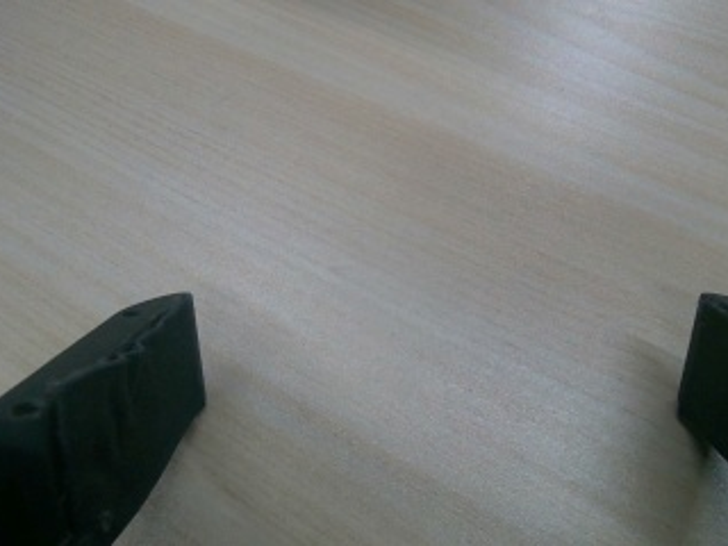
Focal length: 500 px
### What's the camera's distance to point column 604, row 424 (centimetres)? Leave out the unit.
9.6

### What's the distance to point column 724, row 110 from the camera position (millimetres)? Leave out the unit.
129

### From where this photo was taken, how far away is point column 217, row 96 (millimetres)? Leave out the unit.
141

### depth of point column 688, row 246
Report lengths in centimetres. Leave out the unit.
11.2

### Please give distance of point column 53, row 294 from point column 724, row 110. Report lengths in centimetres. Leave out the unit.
17.7

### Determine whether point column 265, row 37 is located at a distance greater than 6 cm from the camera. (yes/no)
Yes.

